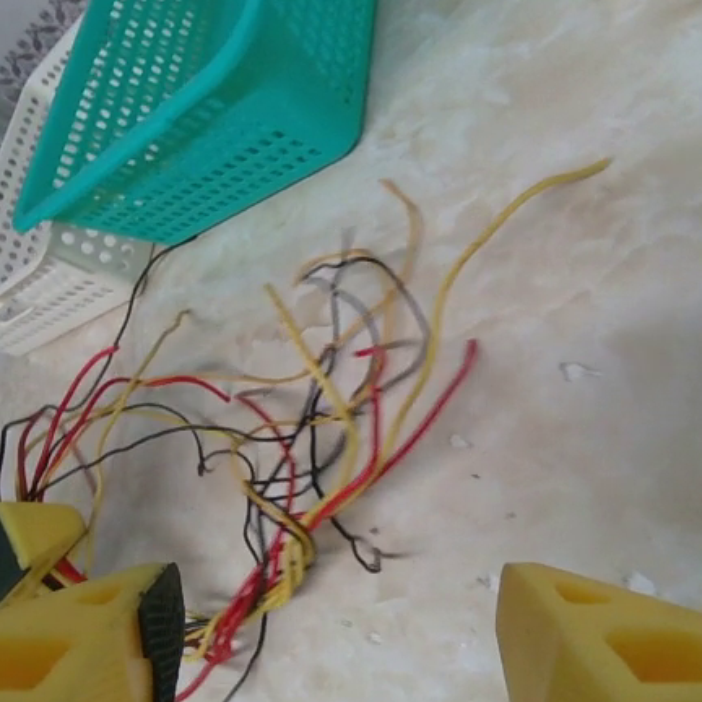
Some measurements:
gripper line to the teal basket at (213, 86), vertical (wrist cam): up: 5.6 cm
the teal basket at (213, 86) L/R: left
